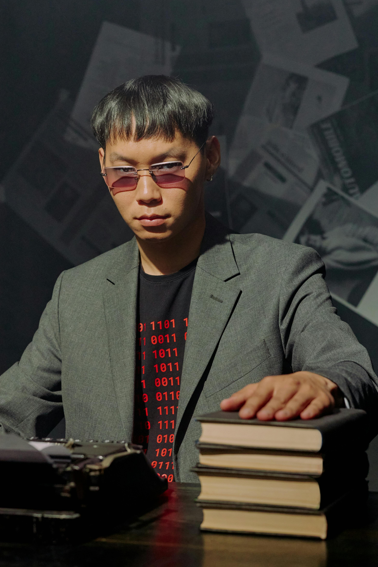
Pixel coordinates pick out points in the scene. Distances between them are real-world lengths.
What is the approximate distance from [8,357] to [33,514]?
2.49 m

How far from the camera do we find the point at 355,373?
1111 mm

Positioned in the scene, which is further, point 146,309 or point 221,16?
point 221,16

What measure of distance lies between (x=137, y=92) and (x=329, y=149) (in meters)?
1.45

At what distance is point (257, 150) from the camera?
297 cm

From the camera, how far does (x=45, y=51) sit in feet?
10.6

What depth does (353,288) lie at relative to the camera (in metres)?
2.88

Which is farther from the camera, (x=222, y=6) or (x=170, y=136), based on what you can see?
(x=222, y=6)

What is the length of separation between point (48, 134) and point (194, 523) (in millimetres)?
2616

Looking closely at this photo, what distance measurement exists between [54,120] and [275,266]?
75.6 inches

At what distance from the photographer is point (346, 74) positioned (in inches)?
113

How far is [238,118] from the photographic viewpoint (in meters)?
2.98

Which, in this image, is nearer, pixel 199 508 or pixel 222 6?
pixel 199 508

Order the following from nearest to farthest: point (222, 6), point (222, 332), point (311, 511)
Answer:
point (311, 511), point (222, 332), point (222, 6)

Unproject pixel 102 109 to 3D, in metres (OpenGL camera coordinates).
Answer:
(-0.20, 0.40, -1.62)

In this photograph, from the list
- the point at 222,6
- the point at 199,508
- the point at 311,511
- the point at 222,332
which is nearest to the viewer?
the point at 311,511

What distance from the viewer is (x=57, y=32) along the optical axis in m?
3.20

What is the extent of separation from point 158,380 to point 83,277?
1.13 ft

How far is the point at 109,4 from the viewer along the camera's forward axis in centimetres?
313

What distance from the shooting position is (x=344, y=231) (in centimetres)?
287

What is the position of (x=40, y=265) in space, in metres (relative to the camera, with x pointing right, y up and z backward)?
(-0.68, 0.08, -3.22)

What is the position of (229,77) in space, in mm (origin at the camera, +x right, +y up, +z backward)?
(170, 860, -2980)

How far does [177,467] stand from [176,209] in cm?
55
